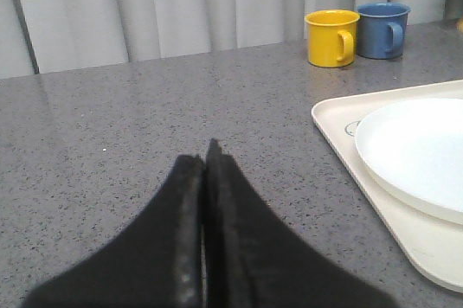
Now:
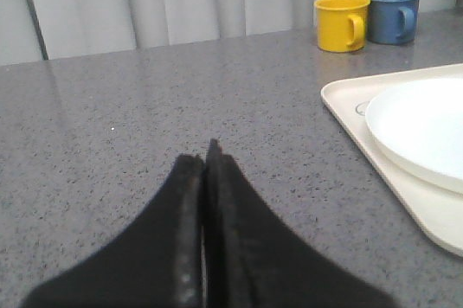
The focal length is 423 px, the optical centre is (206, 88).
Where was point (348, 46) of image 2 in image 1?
[338, 61]
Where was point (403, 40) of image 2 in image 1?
[392, 55]
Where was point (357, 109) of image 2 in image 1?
[347, 129]
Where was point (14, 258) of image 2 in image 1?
[6, 291]
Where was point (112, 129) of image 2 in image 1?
[104, 150]
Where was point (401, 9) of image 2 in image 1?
[389, 25]
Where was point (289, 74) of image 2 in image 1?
[280, 91]
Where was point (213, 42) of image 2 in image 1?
[204, 56]
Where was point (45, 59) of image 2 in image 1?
[36, 73]
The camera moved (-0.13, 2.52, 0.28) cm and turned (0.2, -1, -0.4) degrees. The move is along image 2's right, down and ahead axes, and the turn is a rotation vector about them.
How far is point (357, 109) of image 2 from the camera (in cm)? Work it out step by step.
Match in image 1: (347, 129)
Lens distortion: small
Without the rotation = (347, 129) rotated by (-0.2, 1, 0.4) degrees = (355, 132)
Disparity in y = 132 - 109 = 23 px
Pixels from centre = 132 - 88 = 44 px
Depth = (focal length × move down - pixels from centre × move ahead) / disparity = (423 × 2.52 - 44 × 0.28) / 23 = (1065.96 - 12.32) / 23 = 1053.64 / 23 = 45.8 cm
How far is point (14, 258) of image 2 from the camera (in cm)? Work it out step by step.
Match in image 1: (6, 291)
Lens distortion: small
Without the rotation = (6, 291) rotated by (-0.2, 1, 0.4) degrees = (13, 290)
Disparity in y = 290 - 258 = 32 px
Pixels from centre = 290 - 88 = 202 px
Depth = (focal length × move down - pixels from centre × move ahead) / disparity = (423 × 2.52 - 202 × 0.28) / 32 = (1065.96 - 56.56) / 32 = 1009.4 / 32 = 31.5 cm
